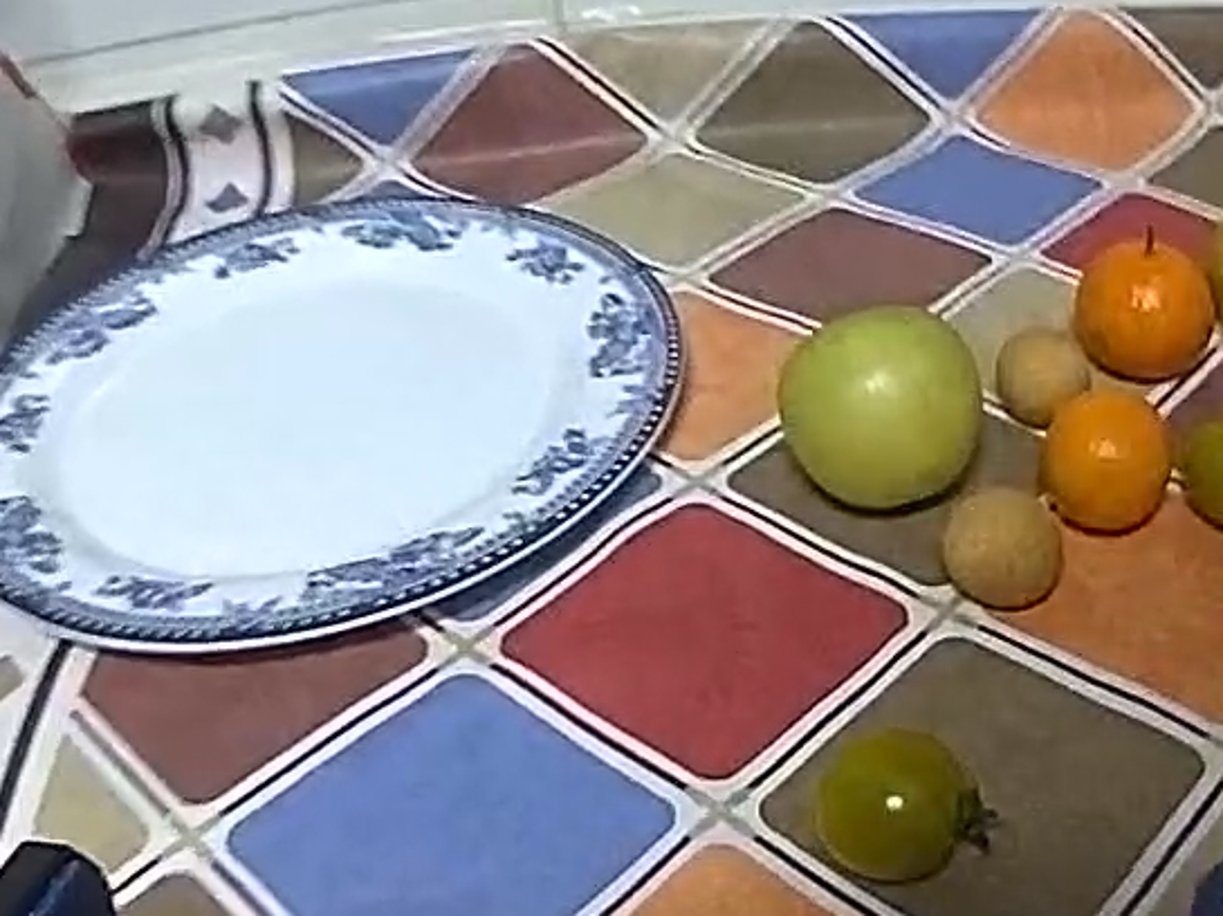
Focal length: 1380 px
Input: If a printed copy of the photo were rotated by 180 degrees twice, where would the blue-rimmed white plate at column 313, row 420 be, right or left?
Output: left
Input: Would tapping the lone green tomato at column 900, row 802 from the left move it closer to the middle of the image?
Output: no
